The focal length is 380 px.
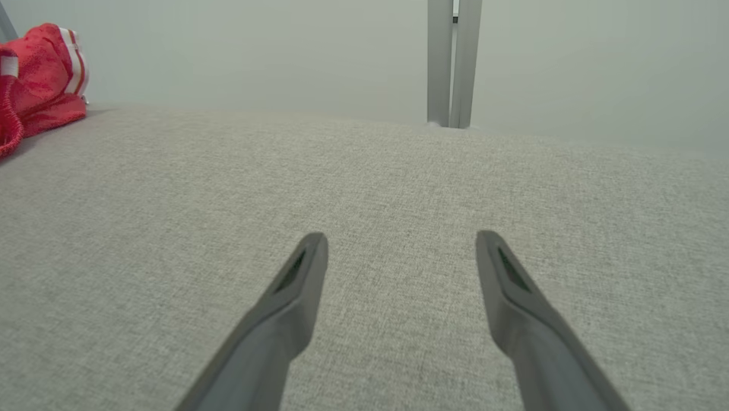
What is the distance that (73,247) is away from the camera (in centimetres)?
21.3

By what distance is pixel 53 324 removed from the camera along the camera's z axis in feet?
0.56

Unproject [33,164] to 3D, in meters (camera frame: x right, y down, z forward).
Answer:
(-0.269, -0.033, 0.313)

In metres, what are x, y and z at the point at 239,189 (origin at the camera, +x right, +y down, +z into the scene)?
(-0.080, -0.010, 0.248)

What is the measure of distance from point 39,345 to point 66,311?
0.02 metres

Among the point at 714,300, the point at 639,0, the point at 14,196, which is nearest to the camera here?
the point at 714,300

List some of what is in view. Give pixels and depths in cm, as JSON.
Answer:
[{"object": "grey metal post", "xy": [454, 32], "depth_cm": 55.4}]

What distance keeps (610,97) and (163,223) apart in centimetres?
57.6

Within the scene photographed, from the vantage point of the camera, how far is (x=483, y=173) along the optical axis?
0.809 ft

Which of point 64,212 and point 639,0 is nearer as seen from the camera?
point 64,212

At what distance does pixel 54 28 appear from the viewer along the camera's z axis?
1.242ft

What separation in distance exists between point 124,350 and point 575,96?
1.957 ft

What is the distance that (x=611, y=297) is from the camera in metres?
0.15

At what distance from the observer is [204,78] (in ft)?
2.52

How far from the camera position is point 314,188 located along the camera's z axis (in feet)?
0.80

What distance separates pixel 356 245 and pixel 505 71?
1.547ft

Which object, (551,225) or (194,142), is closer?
(551,225)

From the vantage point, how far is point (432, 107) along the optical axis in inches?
24.93
